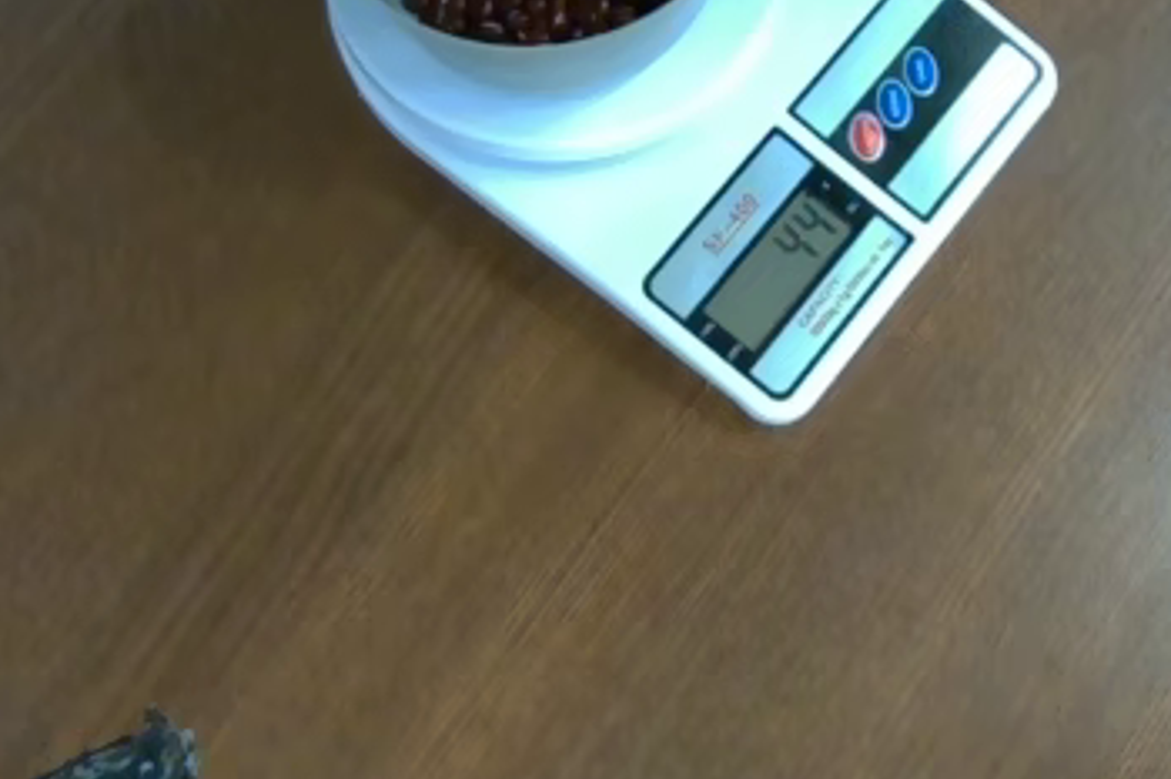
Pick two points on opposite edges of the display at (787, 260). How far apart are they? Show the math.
Actual size: about 5.1 cm
Edge pixels: (727, 333), (829, 209)
Size in the image = sqrt((829 - 727)^2 + (333 - 209)^2) = 161 px
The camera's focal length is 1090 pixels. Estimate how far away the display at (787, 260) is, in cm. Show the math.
Distance from the camera = focal length * actual size / size in the image = 1090 * 5.1 / 161 = 34.5 cm
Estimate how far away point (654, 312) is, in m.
0.324
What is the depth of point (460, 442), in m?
0.336
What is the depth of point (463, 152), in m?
0.329
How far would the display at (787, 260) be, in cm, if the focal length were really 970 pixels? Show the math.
Distance from the camera = focal length * actual size / size in the image = 970 * 5.1 / 161 = 30.7 cm
